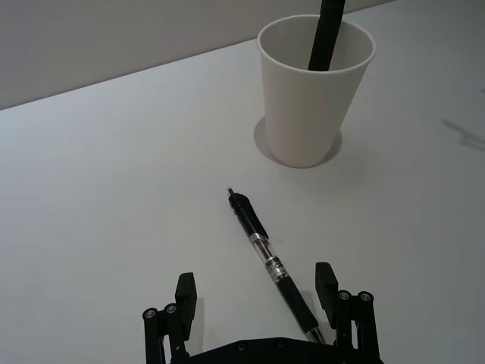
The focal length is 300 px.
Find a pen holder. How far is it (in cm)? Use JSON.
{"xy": [314, 99], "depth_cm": 21.1}
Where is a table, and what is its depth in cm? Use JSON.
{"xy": [114, 190], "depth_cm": 27.0}
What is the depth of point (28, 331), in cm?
19.9
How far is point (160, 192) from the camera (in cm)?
26.9
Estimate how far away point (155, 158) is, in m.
0.294
